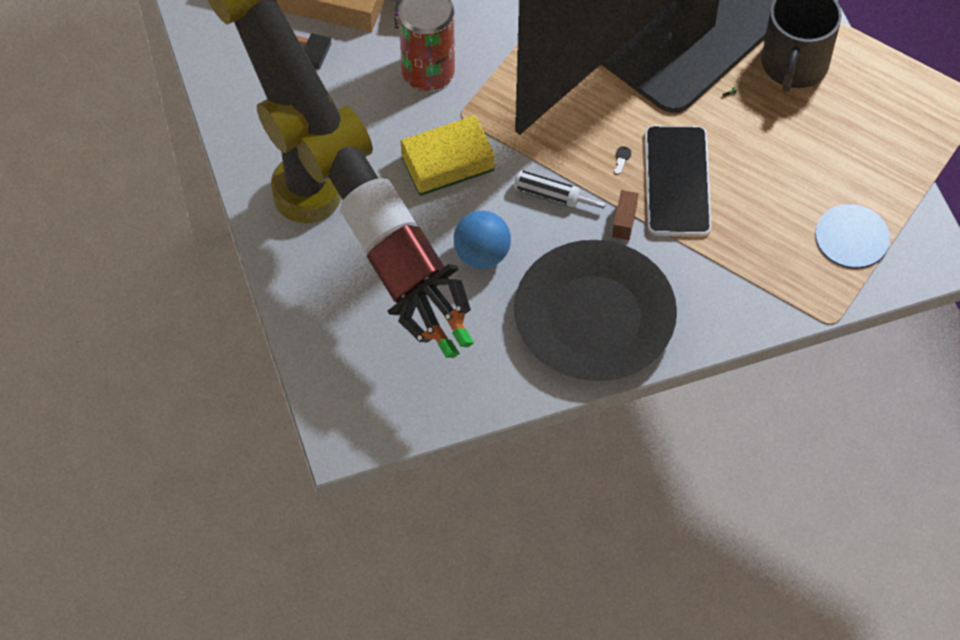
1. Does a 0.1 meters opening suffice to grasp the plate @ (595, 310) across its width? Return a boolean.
False
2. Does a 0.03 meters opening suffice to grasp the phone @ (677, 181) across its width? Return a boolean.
False
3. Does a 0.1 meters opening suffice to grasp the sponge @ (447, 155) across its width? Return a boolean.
True
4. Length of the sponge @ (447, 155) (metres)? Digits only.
0.10
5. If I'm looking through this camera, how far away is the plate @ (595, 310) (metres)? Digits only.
2.30
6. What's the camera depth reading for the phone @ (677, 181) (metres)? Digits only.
2.38
